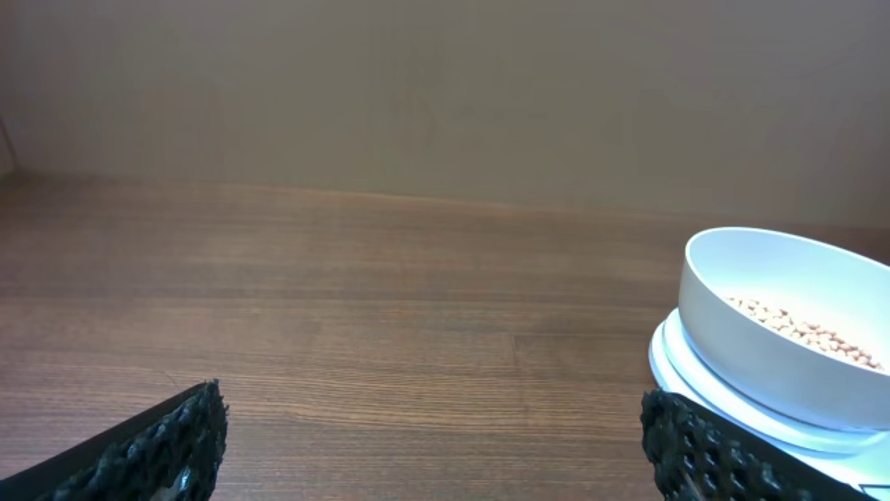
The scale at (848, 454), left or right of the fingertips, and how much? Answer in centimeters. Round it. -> Maybe 24 centimeters right.
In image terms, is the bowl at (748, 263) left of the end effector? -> no
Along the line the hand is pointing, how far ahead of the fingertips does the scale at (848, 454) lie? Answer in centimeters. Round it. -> Close to 12 centimeters.
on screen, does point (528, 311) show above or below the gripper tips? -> In the 2D image, point (528, 311) is above the gripper tips.
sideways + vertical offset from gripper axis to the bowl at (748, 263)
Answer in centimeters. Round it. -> Go 25 centimeters right and 10 centimeters down.
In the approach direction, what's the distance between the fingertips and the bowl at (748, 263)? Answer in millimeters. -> 256 millimeters.
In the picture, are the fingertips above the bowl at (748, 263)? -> No.
